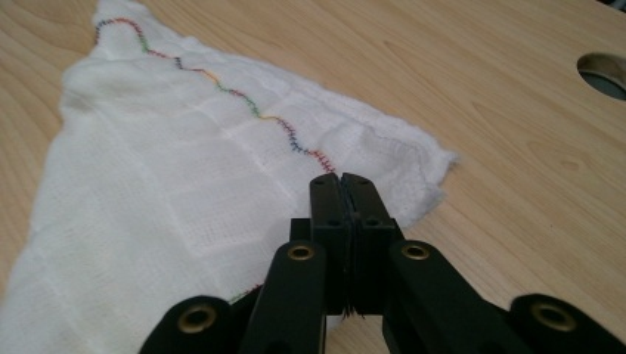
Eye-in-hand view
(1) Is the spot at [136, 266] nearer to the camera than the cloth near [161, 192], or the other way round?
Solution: The spot at [136, 266]
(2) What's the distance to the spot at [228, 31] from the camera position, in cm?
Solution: 22.8 centimetres
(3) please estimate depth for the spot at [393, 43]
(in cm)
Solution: 22.8 centimetres
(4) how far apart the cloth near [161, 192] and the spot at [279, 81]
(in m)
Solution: 0.093 metres
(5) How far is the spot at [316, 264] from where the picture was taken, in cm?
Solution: 6.7 centimetres
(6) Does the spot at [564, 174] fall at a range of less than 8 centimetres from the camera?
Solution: No
